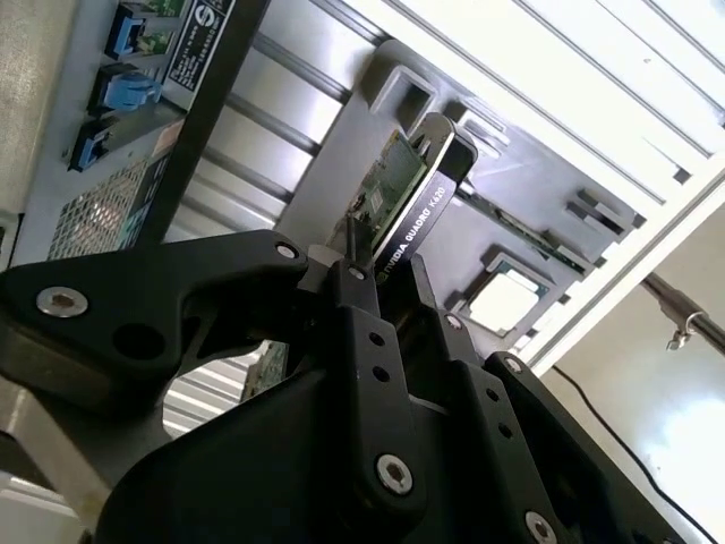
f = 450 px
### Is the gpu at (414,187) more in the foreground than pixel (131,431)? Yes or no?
no

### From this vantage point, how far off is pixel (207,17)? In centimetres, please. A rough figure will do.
24 cm

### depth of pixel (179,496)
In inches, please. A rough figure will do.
2 in

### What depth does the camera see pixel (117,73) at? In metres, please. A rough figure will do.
0.14 m

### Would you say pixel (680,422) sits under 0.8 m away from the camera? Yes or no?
no

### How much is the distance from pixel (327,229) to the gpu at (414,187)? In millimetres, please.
190 mm

